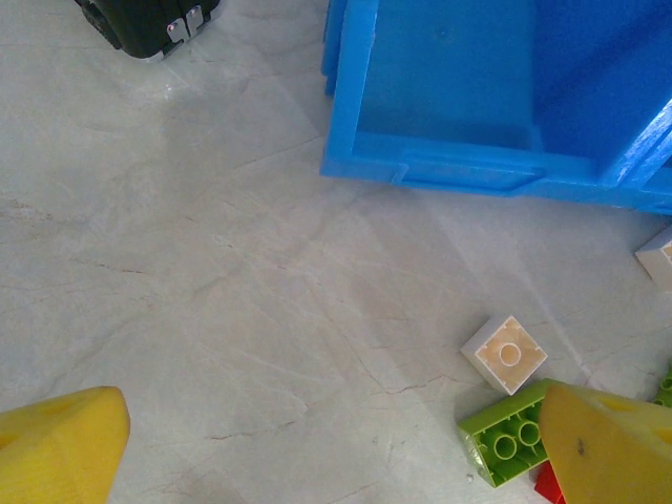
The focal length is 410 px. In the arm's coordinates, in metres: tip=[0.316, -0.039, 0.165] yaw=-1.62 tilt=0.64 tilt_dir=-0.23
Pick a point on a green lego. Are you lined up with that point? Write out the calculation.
Green lego: at (500, 436)
Spot straight below the gripper: (296, 358)
Gap right in the image ~ 0.109 m
Gap up in the image ~ -0.042 m
Image right, in the arm's axes = (cos(yaw), sin(yaw)) = (cos(-1.62), sin(-1.62)) = (-0.049, -0.999)
Image up, in the arm's axes = (-sin(yaw), cos(yaw)) = (0.999, -0.049)
Move = gap right * image right + gap up * image up = 0.109 * (-0.049, -0.999) + (-0.042) * (0.999, -0.049) = (-0.047, -0.107) m
Target = tip + move = (0.316, -0.039) + (-0.047, -0.107) = (0.269, -0.146) m
Length of the move = sqrt((-0.047)**2 + (-0.107)**2) = 0.117 m
Lined up (within 0.02 m)? 0.117 >= 0.02, so no
